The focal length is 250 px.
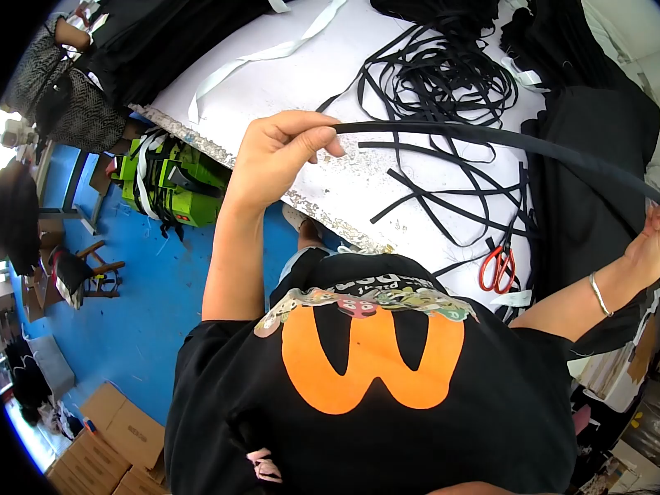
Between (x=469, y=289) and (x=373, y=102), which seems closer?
(x=373, y=102)

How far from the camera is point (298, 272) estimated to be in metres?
0.368

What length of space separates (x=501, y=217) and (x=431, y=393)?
1.551ft

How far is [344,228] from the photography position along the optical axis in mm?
479

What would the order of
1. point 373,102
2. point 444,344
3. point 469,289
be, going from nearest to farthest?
1. point 444,344
2. point 373,102
3. point 469,289

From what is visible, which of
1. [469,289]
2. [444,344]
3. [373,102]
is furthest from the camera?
[469,289]

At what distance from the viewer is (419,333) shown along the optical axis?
0.621 ft

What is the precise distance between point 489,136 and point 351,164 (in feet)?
1.087

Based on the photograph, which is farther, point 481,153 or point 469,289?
point 469,289

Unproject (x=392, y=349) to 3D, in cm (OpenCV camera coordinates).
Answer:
(4.7, 7.9, 18.1)

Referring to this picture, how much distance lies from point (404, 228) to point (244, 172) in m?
0.343

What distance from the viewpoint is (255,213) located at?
23.9 centimetres

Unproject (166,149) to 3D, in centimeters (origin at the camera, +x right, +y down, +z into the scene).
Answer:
(-61.6, -35.6, 74.5)

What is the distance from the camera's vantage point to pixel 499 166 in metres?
0.468

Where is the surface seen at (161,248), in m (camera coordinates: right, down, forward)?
(-1.098, 0.006, 1.374)

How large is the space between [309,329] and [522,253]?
1.841 ft

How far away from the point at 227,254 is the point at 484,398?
27.8 centimetres

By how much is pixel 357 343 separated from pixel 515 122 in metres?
0.639

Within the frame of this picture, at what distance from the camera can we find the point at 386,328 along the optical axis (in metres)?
0.193

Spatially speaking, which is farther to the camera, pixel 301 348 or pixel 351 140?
pixel 351 140

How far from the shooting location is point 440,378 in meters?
0.165

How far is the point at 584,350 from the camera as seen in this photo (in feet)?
1.029

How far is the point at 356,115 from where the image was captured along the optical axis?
0.459 meters
